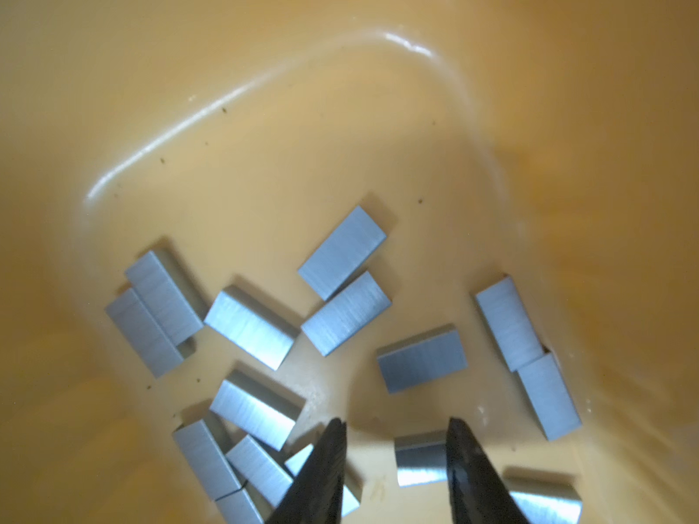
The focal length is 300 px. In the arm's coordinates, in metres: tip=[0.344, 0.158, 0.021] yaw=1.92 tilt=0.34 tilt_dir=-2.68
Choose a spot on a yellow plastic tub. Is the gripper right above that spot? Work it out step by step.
Yellow plastic tub: pixel (262, 117)
Where the gripper would land: (390, 416)
Gap right in the image: about -0.039 m
Gap up in the image: about 0.093 m
Image right, in the arm's axes = (cos(yaw), sin(yaw)) = (cos(1.92), sin(1.92)) = (-0.342, 0.940)
Image up, in the arm's axes = (-sin(yaw), cos(yaw)) = (-0.940, -0.342)
Move = gap right * image right + gap up * image up = -0.039 * (-0.342, 0.940) + 0.093 * (-0.940, -0.342) = (-0.074, -0.068) m
New position = tip + move = (0.344, 0.158) + (-0.074, -0.068) = (0.270, 0.090) m
Length of the move = sqrt((-0.074)^2 + (-0.068)^2) = 0.100 m
Lined up (within 0.02 m)? 0.100 >= 0.02, so no
